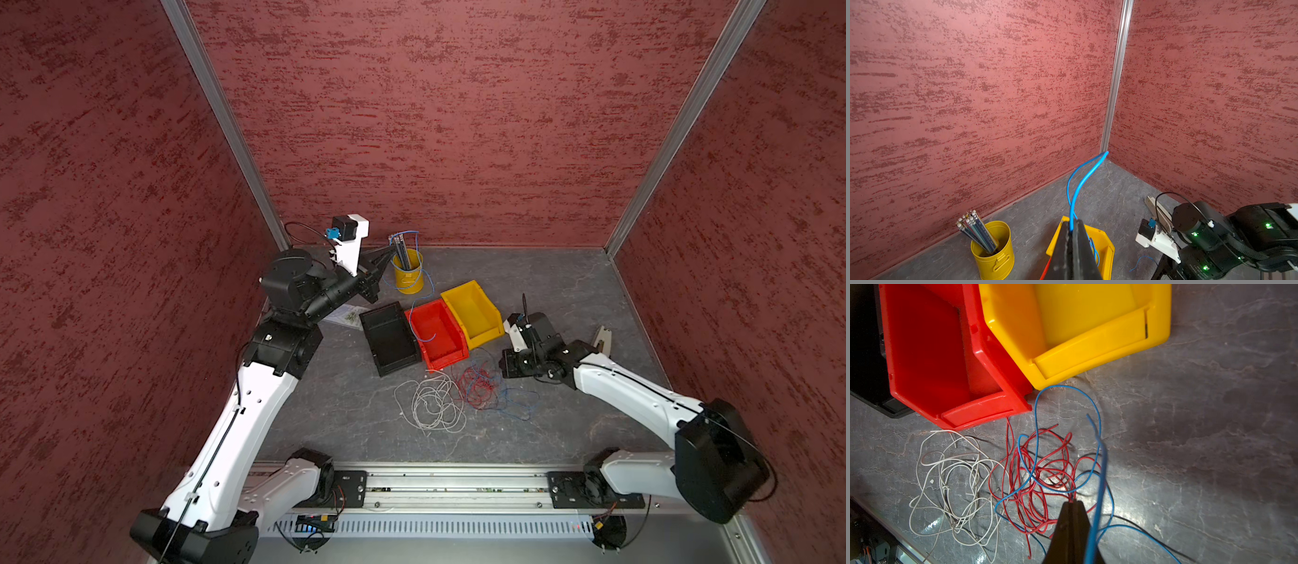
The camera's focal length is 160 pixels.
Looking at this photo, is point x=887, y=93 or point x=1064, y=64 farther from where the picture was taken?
point x=1064, y=64
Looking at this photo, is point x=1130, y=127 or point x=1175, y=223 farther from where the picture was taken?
point x=1130, y=127
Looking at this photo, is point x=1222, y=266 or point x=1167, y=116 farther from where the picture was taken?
point x=1167, y=116
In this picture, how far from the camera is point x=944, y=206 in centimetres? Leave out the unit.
49.1
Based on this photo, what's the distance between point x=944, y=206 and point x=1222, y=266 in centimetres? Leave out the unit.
70.7
